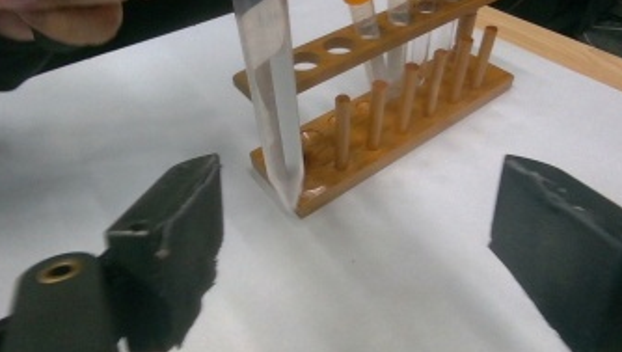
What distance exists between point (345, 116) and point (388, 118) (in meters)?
0.080

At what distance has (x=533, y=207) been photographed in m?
0.079

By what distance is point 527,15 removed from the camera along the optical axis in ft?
4.648

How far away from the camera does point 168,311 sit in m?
0.072

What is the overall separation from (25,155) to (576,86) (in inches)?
19.34

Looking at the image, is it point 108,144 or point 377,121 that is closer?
point 377,121

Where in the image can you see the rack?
(390, 112)

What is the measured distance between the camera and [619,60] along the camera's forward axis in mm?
427

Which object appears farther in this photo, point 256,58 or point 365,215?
point 365,215

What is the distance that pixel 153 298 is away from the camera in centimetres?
7.1

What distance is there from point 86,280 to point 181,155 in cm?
28.0

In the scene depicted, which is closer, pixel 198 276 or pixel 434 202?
pixel 198 276

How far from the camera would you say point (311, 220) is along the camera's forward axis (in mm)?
280

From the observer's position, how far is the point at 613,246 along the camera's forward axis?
0.062m

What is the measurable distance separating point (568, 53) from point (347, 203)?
343 mm

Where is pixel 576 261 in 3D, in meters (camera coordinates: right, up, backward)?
(0.046, -0.015, -0.069)

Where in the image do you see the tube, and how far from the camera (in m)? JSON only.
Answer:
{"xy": [272, 77], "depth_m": 0.132}

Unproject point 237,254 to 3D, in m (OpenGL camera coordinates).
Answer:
(-0.047, -0.050, -0.265)

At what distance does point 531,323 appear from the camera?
0.731 ft
